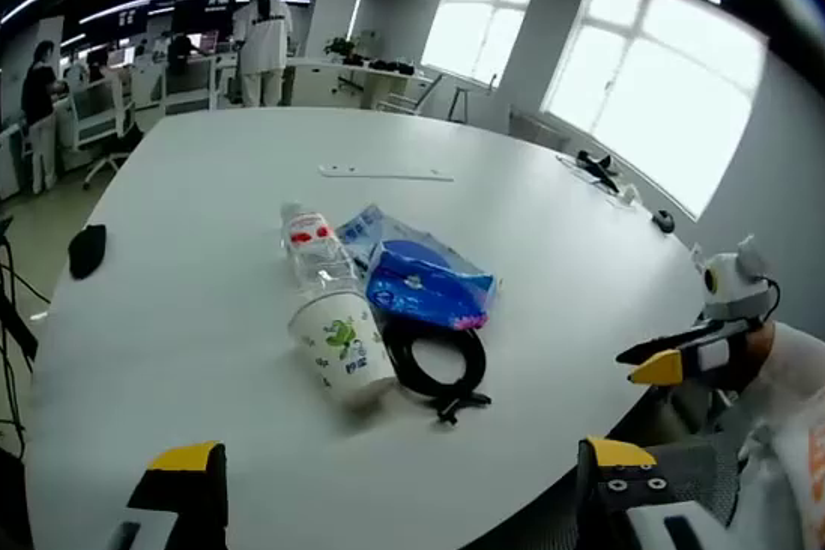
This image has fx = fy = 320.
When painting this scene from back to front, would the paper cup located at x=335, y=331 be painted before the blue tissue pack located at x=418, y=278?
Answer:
no
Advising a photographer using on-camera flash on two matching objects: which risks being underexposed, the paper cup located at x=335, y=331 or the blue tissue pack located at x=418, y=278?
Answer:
the blue tissue pack
